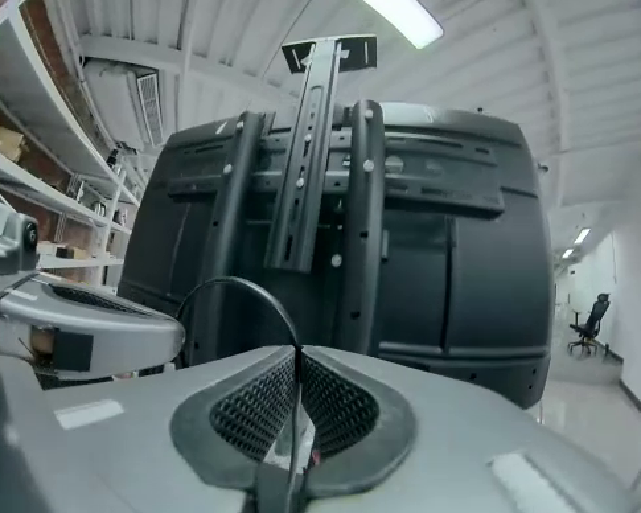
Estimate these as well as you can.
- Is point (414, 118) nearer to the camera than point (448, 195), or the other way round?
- Point (448, 195)
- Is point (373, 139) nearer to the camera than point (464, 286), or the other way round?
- Point (373, 139)
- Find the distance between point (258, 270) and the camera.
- ~34.9 cm
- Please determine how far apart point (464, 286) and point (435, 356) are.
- ~13.2 cm
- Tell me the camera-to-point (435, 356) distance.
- ~30.2 cm
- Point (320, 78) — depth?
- ~33.3 cm
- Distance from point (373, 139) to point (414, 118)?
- ~27.4 cm
